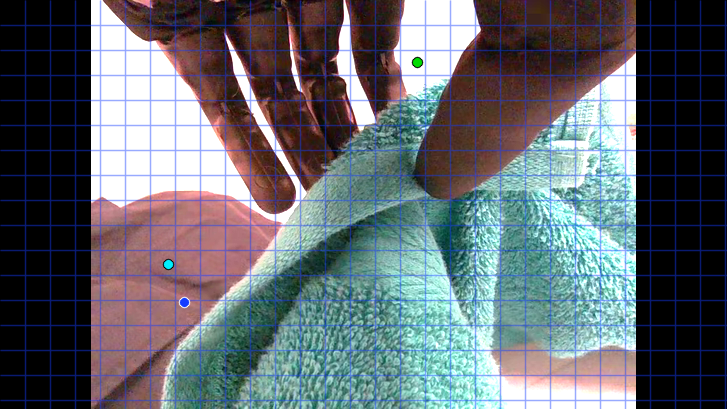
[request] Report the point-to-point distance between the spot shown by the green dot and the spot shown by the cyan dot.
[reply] 61.0 cm
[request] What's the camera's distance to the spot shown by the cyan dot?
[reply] 27.8 cm
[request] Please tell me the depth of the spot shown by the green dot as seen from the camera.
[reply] 69.5 cm
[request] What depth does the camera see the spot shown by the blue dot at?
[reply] 23.6 cm
